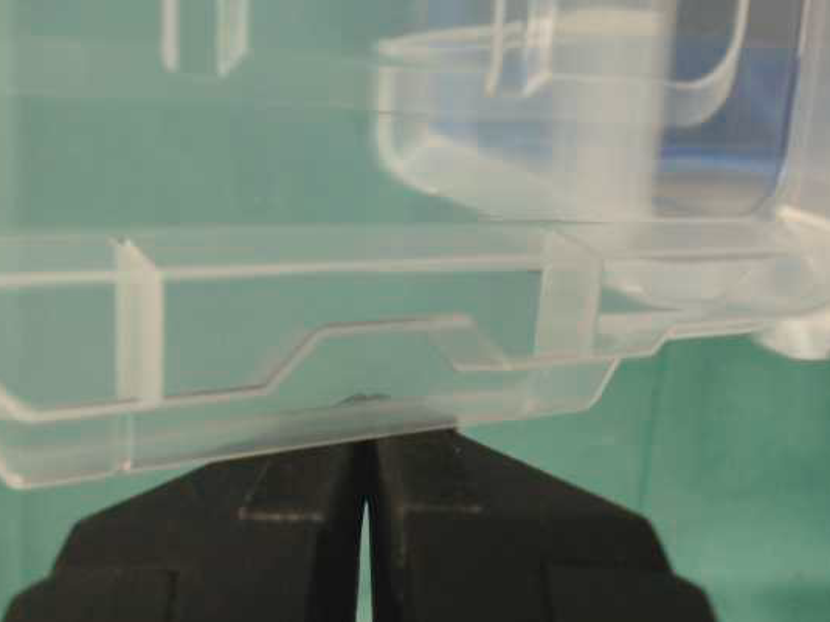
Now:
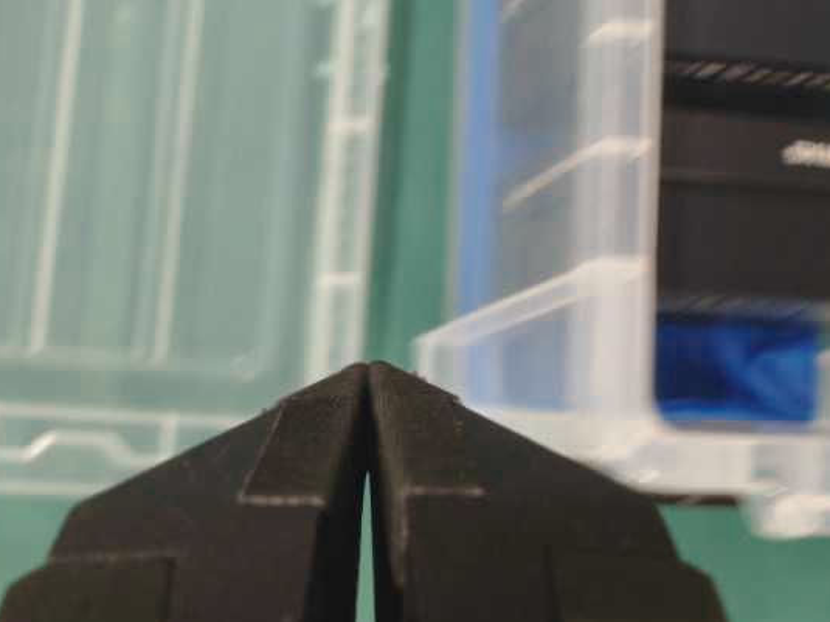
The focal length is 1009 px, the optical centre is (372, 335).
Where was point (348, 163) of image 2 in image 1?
out of view
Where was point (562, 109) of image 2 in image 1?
out of view
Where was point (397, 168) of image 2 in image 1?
out of view
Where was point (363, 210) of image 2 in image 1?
out of view
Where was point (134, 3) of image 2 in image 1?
out of view
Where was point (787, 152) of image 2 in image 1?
out of view
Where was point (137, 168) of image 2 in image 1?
out of view
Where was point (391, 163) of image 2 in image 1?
out of view
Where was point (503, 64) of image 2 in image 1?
out of view
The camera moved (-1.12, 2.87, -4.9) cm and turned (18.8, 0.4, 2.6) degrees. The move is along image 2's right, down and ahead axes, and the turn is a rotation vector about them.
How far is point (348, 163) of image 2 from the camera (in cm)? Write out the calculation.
Match in image 1: out of view, so can't triangulate
Estimated depth ≈ 39.4 cm
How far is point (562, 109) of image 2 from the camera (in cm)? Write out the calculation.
Match in image 1: out of view, so can't triangulate
Estimated depth ≈ 28.0 cm
